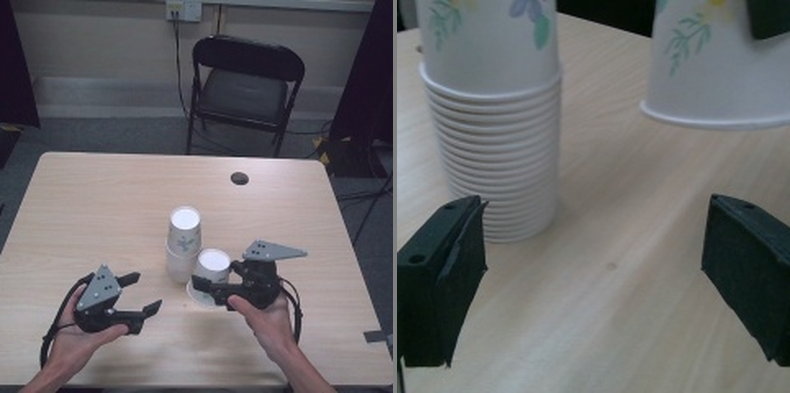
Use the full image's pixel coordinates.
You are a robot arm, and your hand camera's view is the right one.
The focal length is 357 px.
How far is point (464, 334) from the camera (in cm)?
18.0
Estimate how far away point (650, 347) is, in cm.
18.0
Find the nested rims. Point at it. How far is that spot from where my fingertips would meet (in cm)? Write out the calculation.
Where the fingertips would meet: at (589, 220), depth ≈ 11.4 cm
Nested rims: at (491, 172), depth ≈ 19.0 cm
Ahead = object depth - fingertip depth = 19.0 - 11.4 = 7.6 cm
Right of the fingertips ≈ -4.6 cm
Down from the fingertips ≈ -2.0 cm
Distance = √(ahead² + right² + down²) = √(7.6² + (-4.6)² + (-2.0)²) = 9.1 cm
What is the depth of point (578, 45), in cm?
48.9
